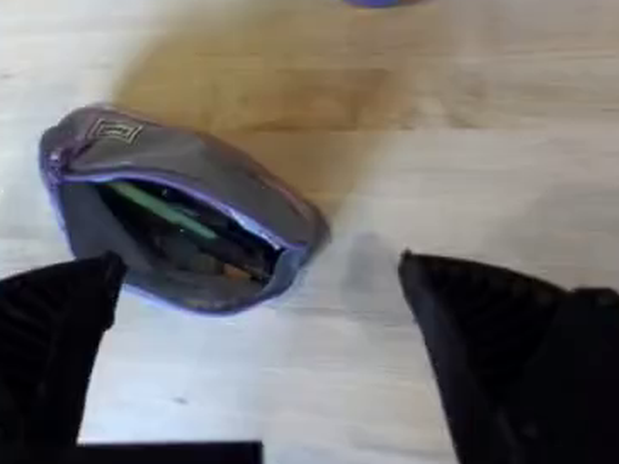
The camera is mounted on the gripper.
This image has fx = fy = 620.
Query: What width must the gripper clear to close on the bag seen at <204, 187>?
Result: 11.5 centimetres.
